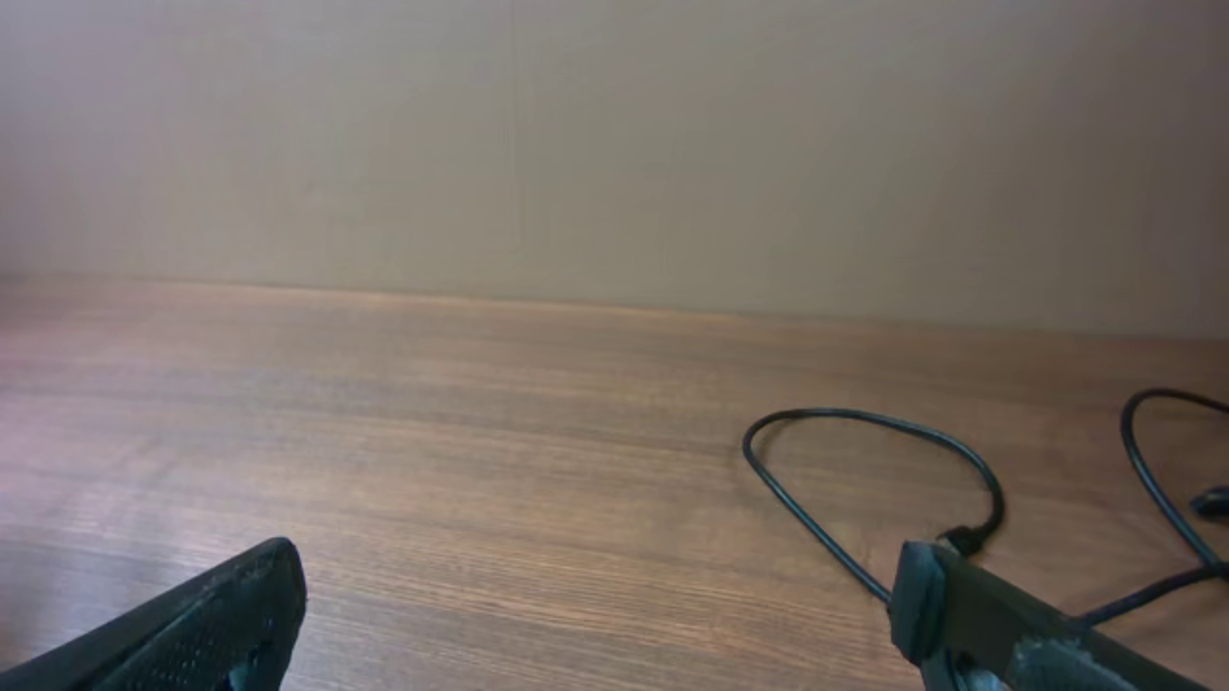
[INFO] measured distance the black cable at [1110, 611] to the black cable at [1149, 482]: 12 cm
